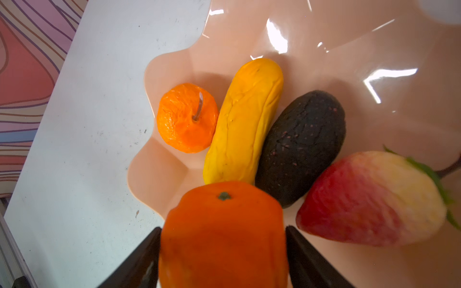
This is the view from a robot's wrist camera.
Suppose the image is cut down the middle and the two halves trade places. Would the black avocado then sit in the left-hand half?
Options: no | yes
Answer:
yes
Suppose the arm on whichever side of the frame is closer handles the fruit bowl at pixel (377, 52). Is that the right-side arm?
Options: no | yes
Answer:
yes
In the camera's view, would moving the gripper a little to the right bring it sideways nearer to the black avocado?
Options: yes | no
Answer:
yes
